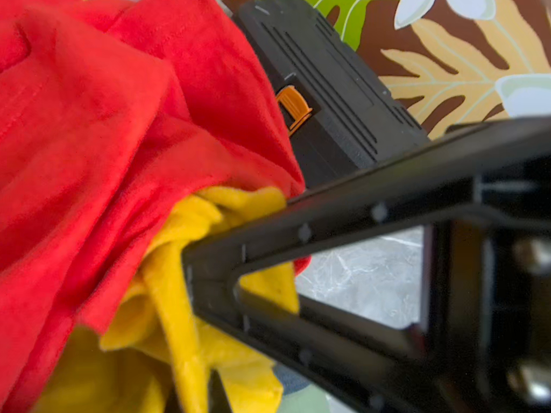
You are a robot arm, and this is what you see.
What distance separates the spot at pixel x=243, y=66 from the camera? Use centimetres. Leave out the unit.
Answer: 16.9
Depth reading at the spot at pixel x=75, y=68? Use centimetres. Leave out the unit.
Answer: 10.9
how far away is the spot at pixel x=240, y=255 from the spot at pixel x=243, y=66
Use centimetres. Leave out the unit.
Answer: 10.9
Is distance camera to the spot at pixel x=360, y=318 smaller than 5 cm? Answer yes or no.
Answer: No
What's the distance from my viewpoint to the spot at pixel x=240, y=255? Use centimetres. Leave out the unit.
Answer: 8.9
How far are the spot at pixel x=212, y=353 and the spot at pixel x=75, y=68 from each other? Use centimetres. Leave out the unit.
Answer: 9.6
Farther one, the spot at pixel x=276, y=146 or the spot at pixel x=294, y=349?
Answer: spot at pixel x=276, y=146
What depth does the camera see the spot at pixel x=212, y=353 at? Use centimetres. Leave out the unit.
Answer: 10.0
